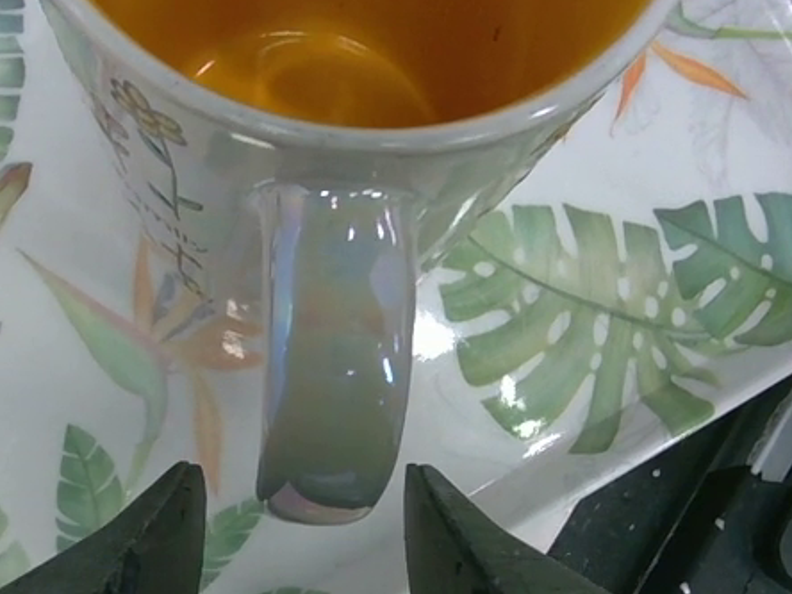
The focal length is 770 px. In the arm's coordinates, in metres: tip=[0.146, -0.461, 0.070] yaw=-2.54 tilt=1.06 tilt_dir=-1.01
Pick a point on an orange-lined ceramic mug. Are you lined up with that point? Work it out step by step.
Orange-lined ceramic mug: pixel (334, 93)
Where the gripper would land if it went straight down: (301, 484)
Offset right in the picture ≈ 0.010 m
Offset up in the picture ≈ 0.103 m
Picture right, in the arm's axes = (cos(yaw), sin(yaw)) = (cos(-2.54), sin(-2.54)) = (-0.824, -0.566)
Picture up, in the arm's axes = (-sin(yaw), cos(yaw)) = (0.566, -0.824)
Move = offset right × picture right + offset up × picture up = 0.010 × (-0.824, -0.566) + 0.103 × (0.566, -0.824) = (0.050, -0.091) m
Target = tip + move = (0.146, -0.461) + (0.050, -0.091) = (0.196, -0.552) m
Length of the move = √(0.050² + (-0.091)²) = 0.104 m
Lined up (within 0.02 m)? 0.104 ≥ 0.02, so no
